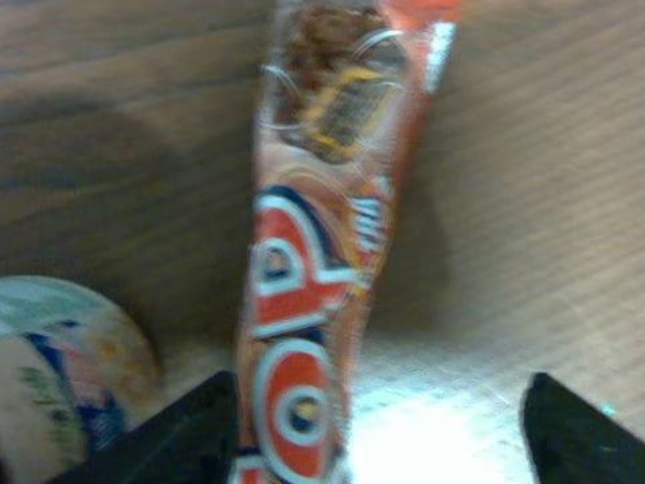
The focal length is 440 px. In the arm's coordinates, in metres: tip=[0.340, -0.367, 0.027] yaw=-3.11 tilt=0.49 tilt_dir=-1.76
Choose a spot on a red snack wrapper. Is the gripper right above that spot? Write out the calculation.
Red snack wrapper: pixel (316, 241)
Going straight down, the gripper lands at: (361, 359)
Gap right in the image ≈ -0.013 m
Gap up in the image ≈ 0.034 m
Image right, in the arm's axes = (cos(yaw), sin(yaw)) = (cos(-3.11), sin(-3.11)) = (-1.000, -0.032)
Image up, in the arm's axes = (-sin(yaw), cos(yaw)) = (0.032, -1.000)
Move = gap right × image right + gap up × image up = -0.013 × (-1.000, -0.032) + 0.034 × (0.032, -1.000) = (0.014, -0.034) m
Goal = tip + move = (0.340, -0.367) + (0.014, -0.034) = (0.354, -0.401) m
Length of the move = √(0.014² + (-0.034)²) = 0.037 m
Lined up (within 0.02 m)? 0.037 ≥ 0.02, so no
